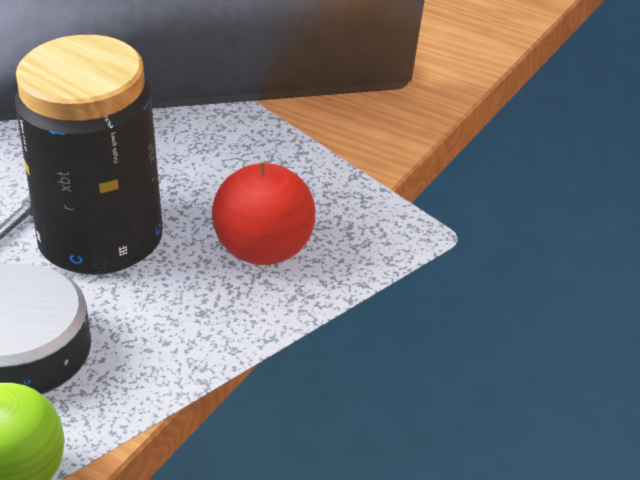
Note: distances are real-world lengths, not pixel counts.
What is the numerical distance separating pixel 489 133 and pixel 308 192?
132.4 cm

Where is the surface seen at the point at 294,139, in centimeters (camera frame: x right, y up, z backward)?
(-1.7, 6.9, -102.7)

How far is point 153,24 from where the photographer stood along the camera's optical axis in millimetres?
978

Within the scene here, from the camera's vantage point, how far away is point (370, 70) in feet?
3.45

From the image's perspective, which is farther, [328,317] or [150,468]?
[328,317]

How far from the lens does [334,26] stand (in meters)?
1.00

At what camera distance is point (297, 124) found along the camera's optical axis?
1.04 metres

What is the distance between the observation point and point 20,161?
1008 millimetres

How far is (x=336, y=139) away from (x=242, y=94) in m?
0.08

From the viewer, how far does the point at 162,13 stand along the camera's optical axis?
0.97 m

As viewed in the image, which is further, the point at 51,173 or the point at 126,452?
the point at 51,173

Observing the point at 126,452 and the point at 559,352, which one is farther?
the point at 559,352

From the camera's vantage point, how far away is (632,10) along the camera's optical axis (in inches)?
97.32

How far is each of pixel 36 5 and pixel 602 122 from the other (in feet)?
4.61

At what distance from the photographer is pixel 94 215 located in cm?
88.0

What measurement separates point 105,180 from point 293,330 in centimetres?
13.9

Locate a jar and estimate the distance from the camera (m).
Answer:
(89,153), 0.852 m

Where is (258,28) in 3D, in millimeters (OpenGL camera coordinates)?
(-41, 140, -996)
